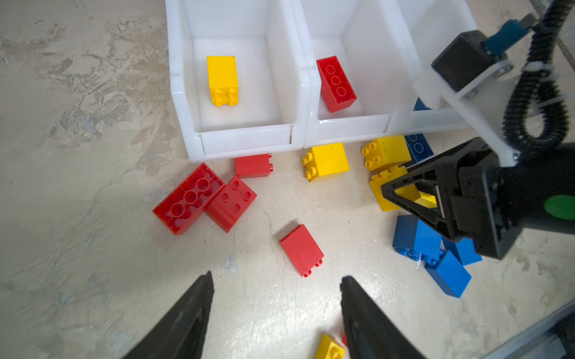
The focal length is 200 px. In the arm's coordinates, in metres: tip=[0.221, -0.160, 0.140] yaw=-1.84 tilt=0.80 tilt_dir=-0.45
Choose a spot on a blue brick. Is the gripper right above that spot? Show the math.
Blue brick: at (450, 274)
Going straight down, the gripper lands at: (258, 265)
Gap right in the picture: about 0.218 m
Gap up in the picture: about -0.013 m
Picture right, in the arm's axes = (cos(yaw), sin(yaw)) = (cos(-1.84), sin(-1.84)) = (-0.266, -0.964)
Picture up, in the arm's axes = (-sin(yaw), cos(yaw)) = (0.964, -0.266)
Move = gap right * picture right + gap up * picture up = 0.218 * (-0.266, -0.964) + (-0.013) * (0.964, -0.266) = (-0.071, -0.207) m
Goal = tip + move = (0.221, -0.160) + (-0.071, -0.207) = (0.150, -0.367) m
Distance to move = sqrt((-0.071)^2 + (-0.207)^2) = 0.219 m
Lined up (within 0.02 m)? 0.219 >= 0.02, so no
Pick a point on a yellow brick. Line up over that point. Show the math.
Yellow brick: at (222, 72)
Going straight down, the gripper lands at: (258, 265)
Gap right in the picture: about -0.048 m
Gap up in the picture: about 0.188 m
Picture right, in the arm's axes = (cos(yaw), sin(yaw)) = (cos(-1.84), sin(-1.84)) = (-0.266, -0.964)
Picture up, in the arm's axes = (-sin(yaw), cos(yaw)) = (0.964, -0.266)
Move = gap right * picture right + gap up * picture up = -0.048 * (-0.266, -0.964) + 0.188 * (0.964, -0.266) = (0.194, -0.004) m
Goal = tip + move = (0.221, -0.160) + (0.194, -0.004) = (0.415, -0.164) m
Distance to move = sqrt(0.194^2 + (-0.004)^2) = 0.194 m
Lined up already (within 0.02 m)? 0.194 >= 0.02, so no
